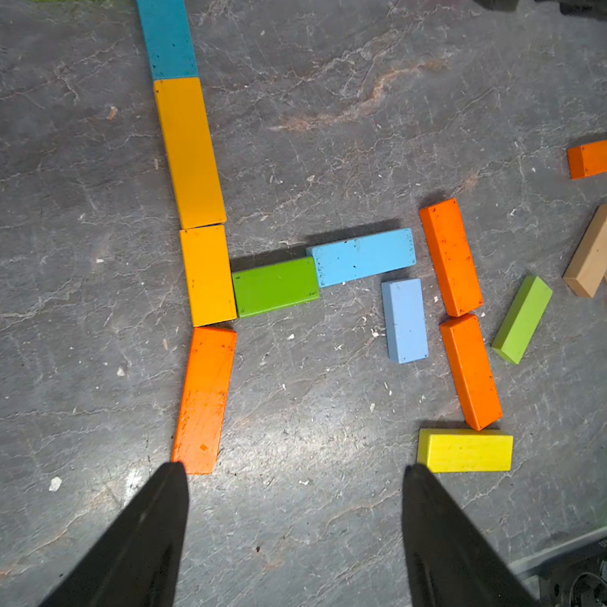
| closer object to fingertips the yellow block seen at (179,94) vs the green block seen at (277,286) | The green block. |
| the orange block seen at (213,340) offset from gripper (L/R) | 5.1cm to the left. |
| approach-axis distance from the fingertips to the orange block seen at (213,340) | 14.2cm. |
